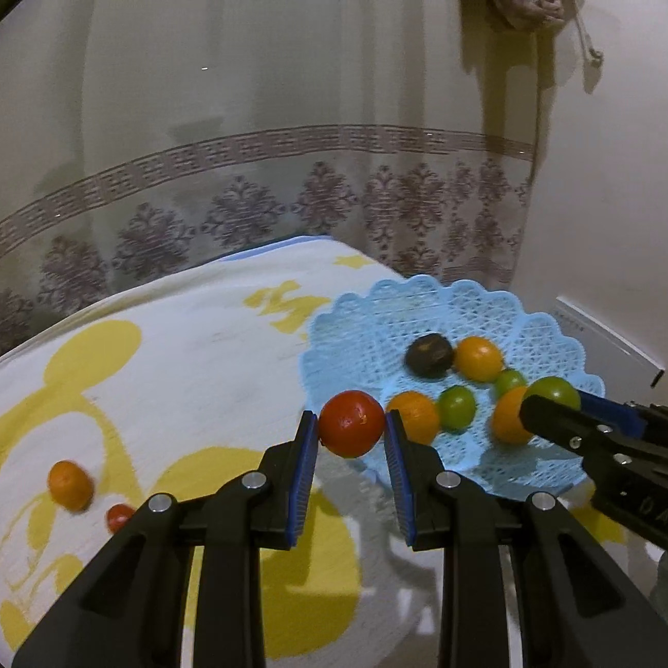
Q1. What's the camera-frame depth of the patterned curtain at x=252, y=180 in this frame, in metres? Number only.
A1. 0.449

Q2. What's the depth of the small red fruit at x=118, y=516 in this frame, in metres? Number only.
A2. 0.137

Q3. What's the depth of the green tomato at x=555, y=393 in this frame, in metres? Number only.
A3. 0.136

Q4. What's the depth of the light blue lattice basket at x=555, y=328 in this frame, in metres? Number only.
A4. 0.229

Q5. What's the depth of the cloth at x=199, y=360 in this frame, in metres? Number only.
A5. 0.275

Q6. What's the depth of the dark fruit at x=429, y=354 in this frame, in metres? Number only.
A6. 0.247

